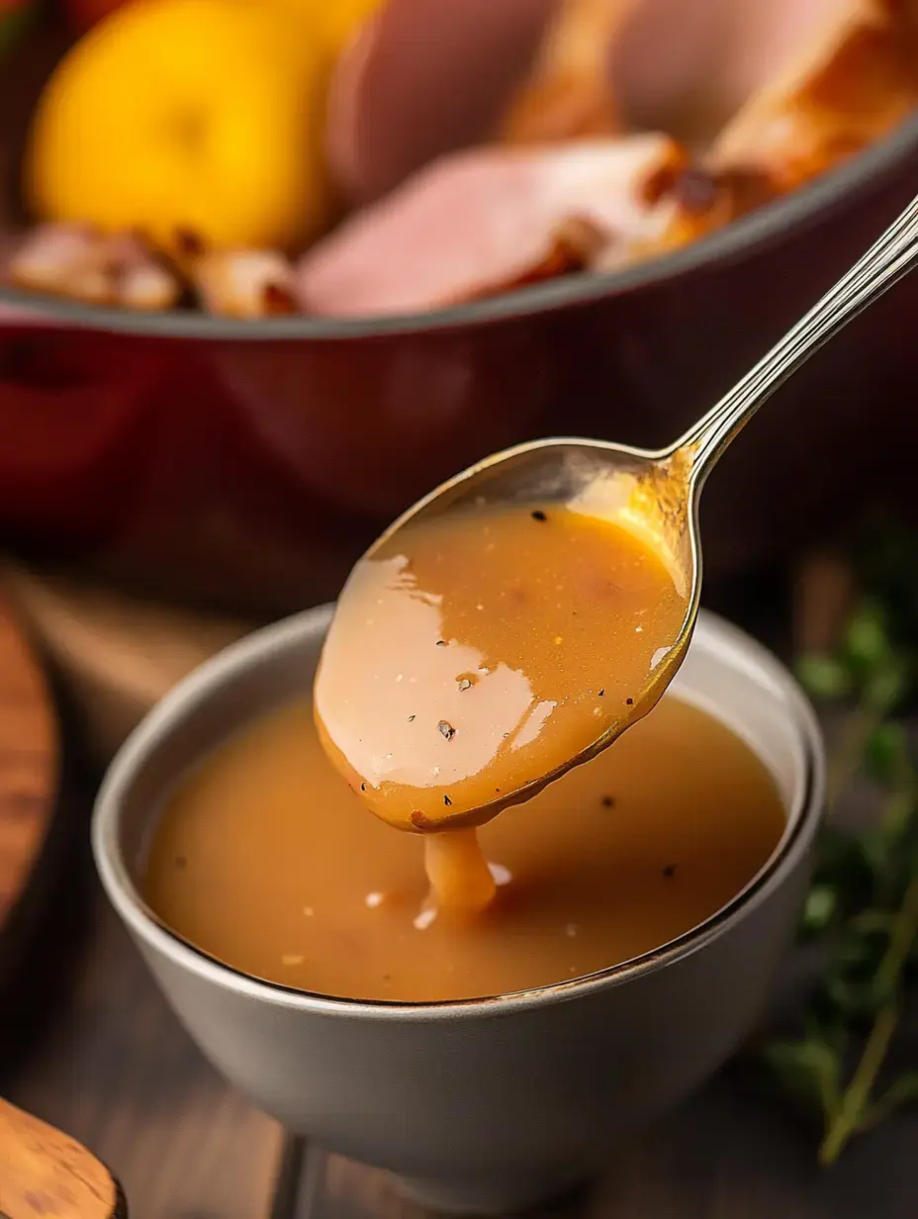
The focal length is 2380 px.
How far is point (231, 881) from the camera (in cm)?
37.9
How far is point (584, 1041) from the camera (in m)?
0.341
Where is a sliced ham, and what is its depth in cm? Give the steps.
Pixel: (493, 224)
Edges: (299, 282), (683, 164)
Size in pixels = √((683 - 299)² + (282 - 164)²) = 402 px
Actual size ≈ 8.2 cm
Depth = focal length · actual size / size in pixels = 2380 · 8.2 / 402 = 48.5 cm
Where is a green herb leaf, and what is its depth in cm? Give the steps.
Pixel: (808, 1072)
Edges: (772, 1042), (840, 1099)
Size in pixels = √((840 - 772)² + (1099 - 1042)²) = 89 px
Actual size ≈ 1.5 cm
Depth = focal length · actual size / size in pixels = 2380 · 1.5 / 89 = 40.1 cm
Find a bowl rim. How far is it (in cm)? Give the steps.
Pixel: (463, 1007)
Edges: (98, 842), (811, 836)
Size in pixels = √((811 - 98)² + (842 - 836)²) = 713 px
Actual size ≈ 10.8 cm
Depth = focal length · actual size / size in pixels = 2380 · 10.8 / 713 = 36.1 cm
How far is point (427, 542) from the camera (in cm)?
37.7
